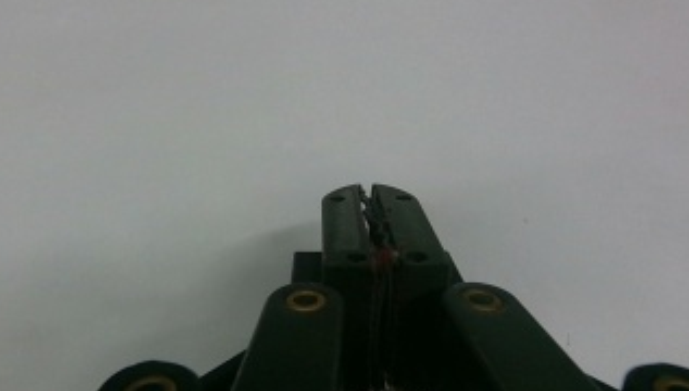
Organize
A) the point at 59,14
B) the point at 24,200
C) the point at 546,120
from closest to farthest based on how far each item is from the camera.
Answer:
the point at 24,200 → the point at 546,120 → the point at 59,14

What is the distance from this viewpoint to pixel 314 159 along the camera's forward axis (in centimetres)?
14.8

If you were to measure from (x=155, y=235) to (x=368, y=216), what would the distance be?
6.8cm

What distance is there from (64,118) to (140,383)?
127 millimetres

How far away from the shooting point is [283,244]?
0.432 ft

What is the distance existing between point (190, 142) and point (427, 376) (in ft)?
0.347

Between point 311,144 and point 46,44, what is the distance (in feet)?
0.366

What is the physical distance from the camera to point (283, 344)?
0.208 ft

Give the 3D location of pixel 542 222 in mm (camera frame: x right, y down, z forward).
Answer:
(57, 8, 138)

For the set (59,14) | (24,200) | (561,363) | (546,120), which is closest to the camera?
(561,363)

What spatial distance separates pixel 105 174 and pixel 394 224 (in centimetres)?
9.9

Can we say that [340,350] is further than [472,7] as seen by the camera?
No

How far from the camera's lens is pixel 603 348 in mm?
119

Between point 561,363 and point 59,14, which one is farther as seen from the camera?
point 59,14

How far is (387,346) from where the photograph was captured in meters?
0.081

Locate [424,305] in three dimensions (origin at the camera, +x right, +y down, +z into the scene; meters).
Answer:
(0.013, 0.019, 0.080)

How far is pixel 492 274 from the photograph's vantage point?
0.423 feet

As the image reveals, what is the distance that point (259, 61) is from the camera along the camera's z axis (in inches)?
6.71

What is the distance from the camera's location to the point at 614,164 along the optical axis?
0.492 feet

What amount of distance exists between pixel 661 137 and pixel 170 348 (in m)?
0.162

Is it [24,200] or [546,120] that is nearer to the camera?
[24,200]

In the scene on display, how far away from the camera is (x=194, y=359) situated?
0.114 m

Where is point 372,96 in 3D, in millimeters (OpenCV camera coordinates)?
(9, -34, 163)
